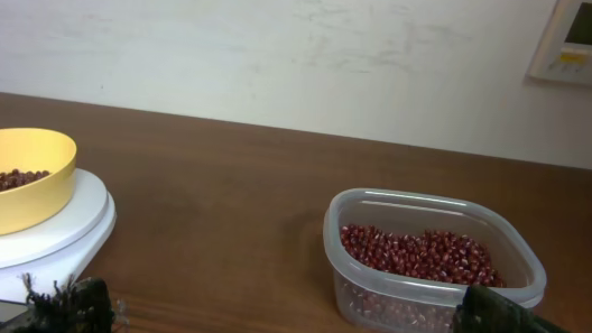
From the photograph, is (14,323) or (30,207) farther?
(30,207)

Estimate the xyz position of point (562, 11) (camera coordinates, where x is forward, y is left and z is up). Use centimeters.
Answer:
(52.3, -38.1, 22.1)

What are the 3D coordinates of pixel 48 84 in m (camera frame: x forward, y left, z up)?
(0.621, 0.432, 0.143)

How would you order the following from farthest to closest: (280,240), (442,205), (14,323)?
(280,240) > (442,205) > (14,323)

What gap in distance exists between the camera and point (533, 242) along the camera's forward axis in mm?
426

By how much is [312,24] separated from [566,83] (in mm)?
410

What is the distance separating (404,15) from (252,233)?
0.394 m

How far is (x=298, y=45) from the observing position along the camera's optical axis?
570mm

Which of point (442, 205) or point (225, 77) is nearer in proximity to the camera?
point (442, 205)

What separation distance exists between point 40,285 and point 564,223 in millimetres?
575

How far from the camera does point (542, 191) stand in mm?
543

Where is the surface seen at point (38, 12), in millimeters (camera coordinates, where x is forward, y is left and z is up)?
(566, 410, 245)

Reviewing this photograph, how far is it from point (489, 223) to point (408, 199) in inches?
2.80

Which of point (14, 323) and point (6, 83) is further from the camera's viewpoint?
point (6, 83)

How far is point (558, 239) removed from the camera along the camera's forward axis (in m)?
0.439

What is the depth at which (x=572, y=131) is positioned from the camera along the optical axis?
61.1cm

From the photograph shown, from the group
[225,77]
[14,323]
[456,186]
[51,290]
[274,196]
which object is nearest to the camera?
[14,323]

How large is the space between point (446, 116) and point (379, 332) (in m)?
0.426

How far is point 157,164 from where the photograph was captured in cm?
48.0

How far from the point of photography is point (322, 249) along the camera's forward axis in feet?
1.226

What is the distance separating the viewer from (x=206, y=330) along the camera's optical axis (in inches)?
10.88

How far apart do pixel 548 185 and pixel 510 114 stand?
0.414 ft

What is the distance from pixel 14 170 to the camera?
344 millimetres
